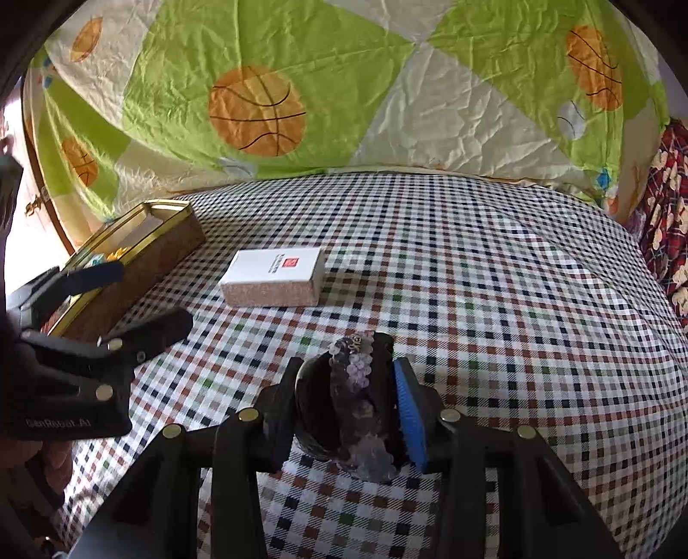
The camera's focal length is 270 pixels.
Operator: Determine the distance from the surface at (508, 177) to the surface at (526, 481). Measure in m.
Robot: approximately 0.41 meters
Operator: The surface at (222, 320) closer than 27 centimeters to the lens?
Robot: yes
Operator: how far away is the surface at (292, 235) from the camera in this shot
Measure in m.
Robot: approximately 0.27 meters
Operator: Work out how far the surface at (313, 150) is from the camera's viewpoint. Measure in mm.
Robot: approximately 342 millimeters
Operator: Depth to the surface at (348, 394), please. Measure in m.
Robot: approximately 0.10 meters
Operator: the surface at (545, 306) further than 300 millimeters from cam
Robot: no
